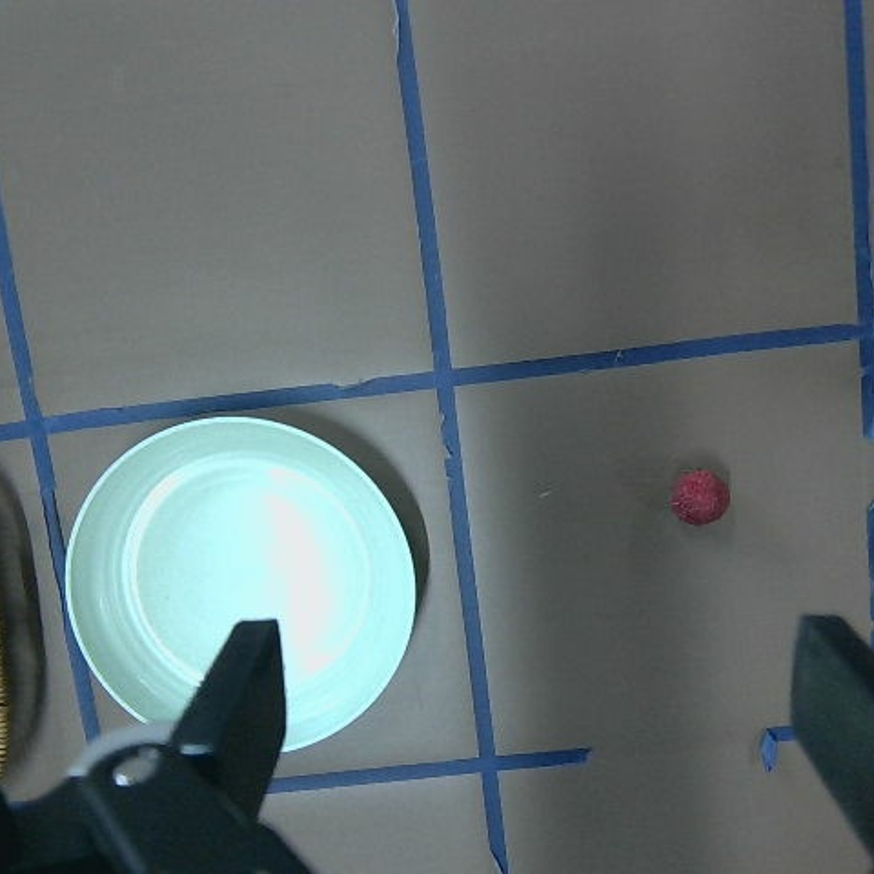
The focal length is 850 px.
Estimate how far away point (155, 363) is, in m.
0.485
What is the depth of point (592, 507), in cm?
49.4
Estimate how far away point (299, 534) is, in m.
0.493
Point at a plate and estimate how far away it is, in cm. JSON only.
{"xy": [241, 579], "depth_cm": 49.7}
